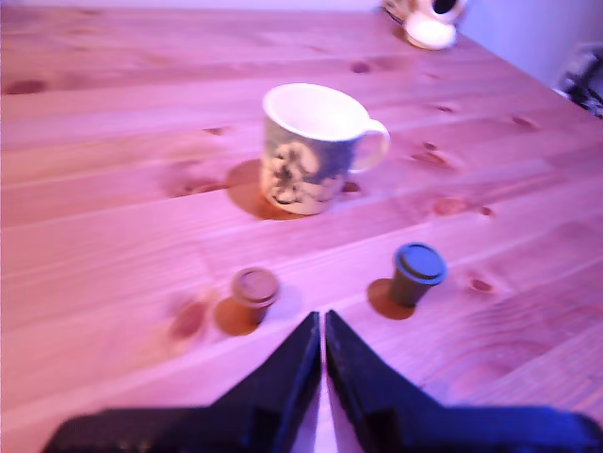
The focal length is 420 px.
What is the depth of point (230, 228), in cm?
34.0
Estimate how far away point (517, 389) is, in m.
0.282
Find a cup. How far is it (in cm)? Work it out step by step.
Position in the image: (317, 125)
Endpoints: (323, 210), (327, 88)
Apparent size = sqrt((327 - 323)**2 + (210 - 88)**2) = 122 px
Actual size ~ 10.5 cm
Distance = focal length * actual size / apparent size = 420 * 10.5 / 122 = 36.1 cm
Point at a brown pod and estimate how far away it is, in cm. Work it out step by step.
Position in the image: (254, 283)
Endpoints: (233, 278), (271, 304)
Apparent size = sqrt((271 - 233)**2 + (304 - 278)**2) = 46 px
Actual size ~ 2.9 cm
Distance = focal length * actual size / apparent size = 420 * 2.9 / 46 = 26.5 cm
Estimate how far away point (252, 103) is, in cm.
48.6
